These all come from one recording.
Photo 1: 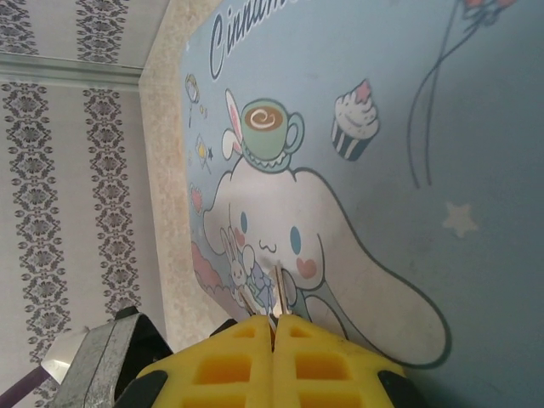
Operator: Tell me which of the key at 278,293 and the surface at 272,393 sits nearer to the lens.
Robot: the surface at 272,393
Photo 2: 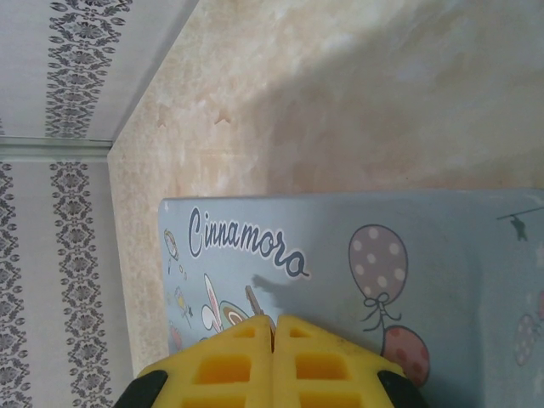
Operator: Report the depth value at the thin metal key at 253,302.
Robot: 112 mm
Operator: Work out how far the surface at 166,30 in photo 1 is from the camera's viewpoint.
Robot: 468 mm
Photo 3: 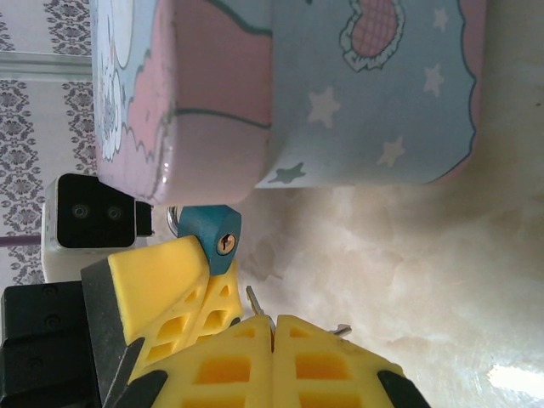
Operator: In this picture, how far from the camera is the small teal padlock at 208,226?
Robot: 119 mm
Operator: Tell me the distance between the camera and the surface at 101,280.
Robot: 130 mm
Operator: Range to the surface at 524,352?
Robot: 90 mm
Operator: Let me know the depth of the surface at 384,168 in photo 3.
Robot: 73 mm
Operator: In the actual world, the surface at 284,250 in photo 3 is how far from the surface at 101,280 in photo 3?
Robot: 99 mm
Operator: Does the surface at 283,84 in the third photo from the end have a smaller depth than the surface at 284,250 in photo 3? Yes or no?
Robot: yes
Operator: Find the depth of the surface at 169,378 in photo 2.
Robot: 62 mm
